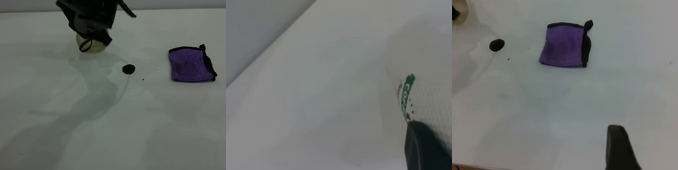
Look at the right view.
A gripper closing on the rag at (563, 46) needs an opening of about 11.0 cm.
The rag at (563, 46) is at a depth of 58.8 cm.
